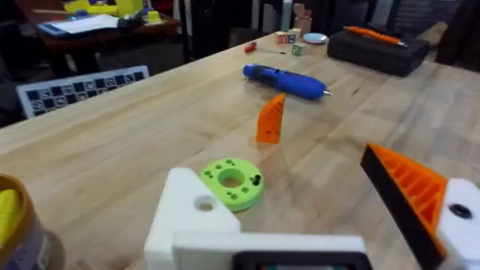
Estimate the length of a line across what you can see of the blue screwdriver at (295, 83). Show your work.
Physical span ≈ 21.7 cm
Endpoints: (243, 68), (330, 94)
Span in pixels = sqrt((330 - 243)^2 + (94 - 68)^2) = 91 px
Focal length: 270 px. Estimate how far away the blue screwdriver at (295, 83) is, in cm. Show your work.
Depth = focal length * physical span / span in pixels = 270 * 21.7 / 91 = 64.4 cm
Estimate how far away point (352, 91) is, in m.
0.647
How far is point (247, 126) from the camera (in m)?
0.521
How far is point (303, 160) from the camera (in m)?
0.444
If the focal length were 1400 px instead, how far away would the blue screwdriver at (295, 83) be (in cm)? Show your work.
Depth = focal length * physical span / span in pixels = 1400 * 21.7 / 91 = 333.8 cm
